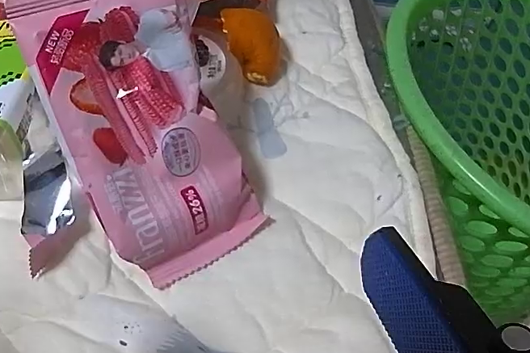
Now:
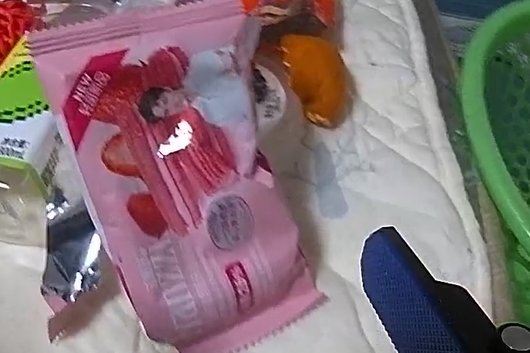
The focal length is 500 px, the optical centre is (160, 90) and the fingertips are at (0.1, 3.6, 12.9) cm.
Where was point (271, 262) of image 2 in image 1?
[220, 187]
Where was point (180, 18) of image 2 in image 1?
out of view
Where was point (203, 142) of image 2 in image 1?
[154, 85]
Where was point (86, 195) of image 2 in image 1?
[57, 132]
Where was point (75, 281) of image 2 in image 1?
[50, 224]
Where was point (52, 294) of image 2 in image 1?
[31, 229]
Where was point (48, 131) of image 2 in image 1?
[21, 95]
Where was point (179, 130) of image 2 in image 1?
[133, 76]
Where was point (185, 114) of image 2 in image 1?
[138, 63]
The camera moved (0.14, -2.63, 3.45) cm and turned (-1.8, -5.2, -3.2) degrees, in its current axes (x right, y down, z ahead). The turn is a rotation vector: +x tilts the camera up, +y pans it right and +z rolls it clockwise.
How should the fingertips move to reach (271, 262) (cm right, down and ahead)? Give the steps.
Same point in image 1: (220, 187)
Lens distortion: too large to triangulate
Estimated depth ≈ 17.1 cm
Right of the camera ≈ 4.0 cm
Down from the camera ≈ 6.3 cm
Offset = (right, down, depth) − fingertips = (4.0, 6.3, 17.1) − (0.1, 3.6, 12.9) = (3.9, 2.7, 4.2) cm
Is that point where the fingertips would close? no
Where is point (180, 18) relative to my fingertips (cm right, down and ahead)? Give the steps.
Same point in image 1: out of view, so can't triangulate
Estimated depth ≈ 17.6 cm
Right of the camera = (x − centre x) × depth / focal length = (180 − 160) × 17.6 / 500 = 0.7 cm
Down from the camera = (y − centre y) × depth / focal length = (18 − 90) × 17.6 / 500 = -2.5 cm
Offset = (right, down, depth) − fingertips = (0.7, -2.5, 17.6) − (0.1, 3.6, 12.9) = (0.6, -6.1, 4.7) cm
Is that point where the fingertips would close? no
